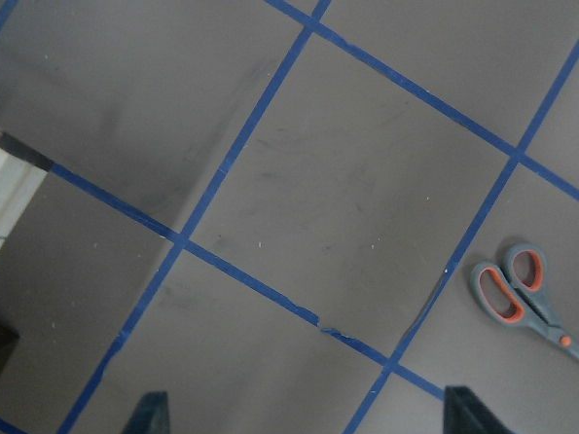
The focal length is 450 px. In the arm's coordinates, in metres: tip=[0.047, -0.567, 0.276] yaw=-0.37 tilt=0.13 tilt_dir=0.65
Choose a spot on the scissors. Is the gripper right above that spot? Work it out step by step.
Scissors: at (530, 310)
Spot straight below the gripper: (264, 298)
Error right in the image: about 0.258 m
Error up in the image: about -0.018 m
Image right, in the arm's axes = (cos(yaw), sin(yaw)) = (cos(-0.37), sin(-0.37)) = (0.932, -0.362)
Image up, in the arm's axes = (-sin(yaw), cos(yaw)) = (0.362, 0.932)
Move = error right * image right + error up * image up = 0.258 * (0.932, -0.362) + (-0.018) * (0.362, 0.932) = (0.234, -0.110) m
Target = tip + move = (0.047, -0.567) + (0.234, -0.110) = (0.281, -0.677) m
Distance to move = sqrt(0.234^2 + (-0.110)^2) = 0.259 m
Lined up (within 0.02 m)? 0.259 >= 0.02, so no
